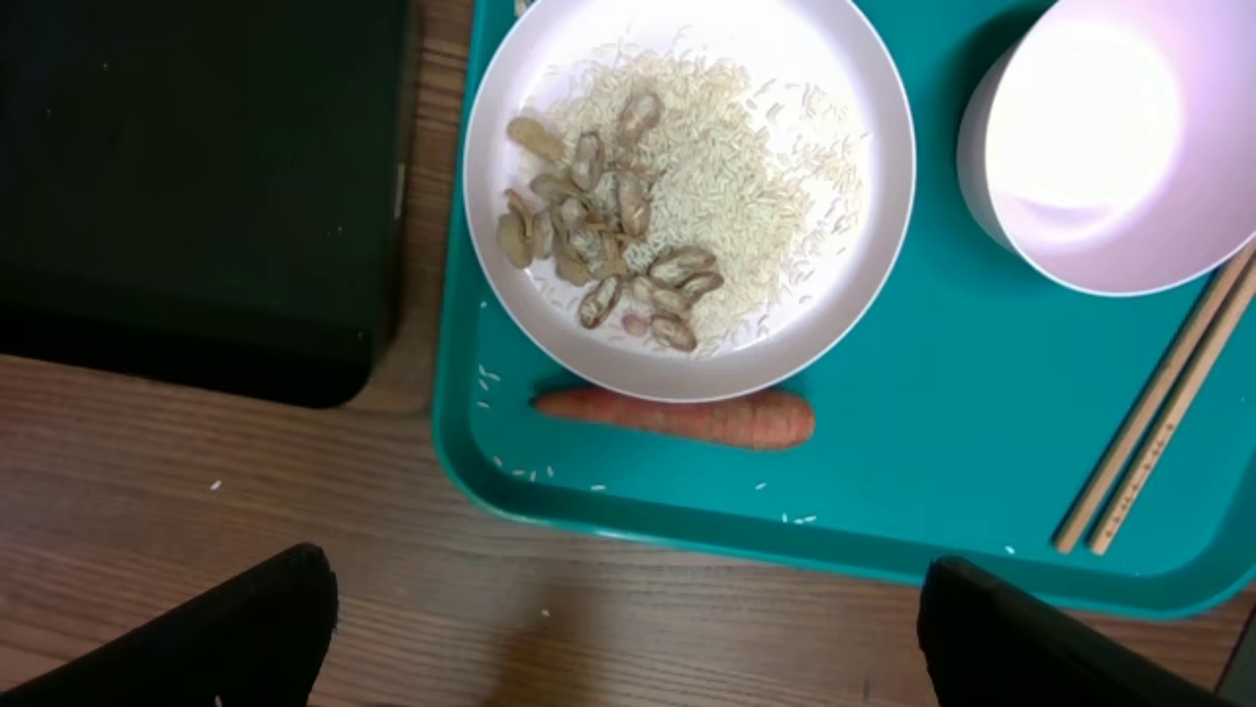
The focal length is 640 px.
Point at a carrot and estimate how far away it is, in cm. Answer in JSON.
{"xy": [766, 421], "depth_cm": 28.4}
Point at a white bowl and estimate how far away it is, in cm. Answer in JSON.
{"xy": [799, 40], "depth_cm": 26.2}
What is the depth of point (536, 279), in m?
0.288
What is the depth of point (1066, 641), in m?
0.067
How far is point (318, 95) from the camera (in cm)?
27.2
